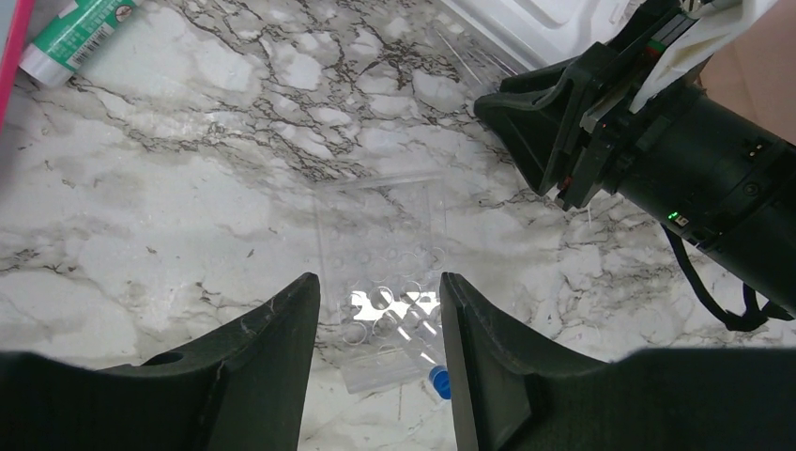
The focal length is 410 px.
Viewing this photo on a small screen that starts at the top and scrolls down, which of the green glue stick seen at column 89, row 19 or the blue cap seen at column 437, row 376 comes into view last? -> The blue cap
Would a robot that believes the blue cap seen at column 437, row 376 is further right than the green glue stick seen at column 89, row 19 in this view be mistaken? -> No
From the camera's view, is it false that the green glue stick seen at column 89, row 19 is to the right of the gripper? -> Yes
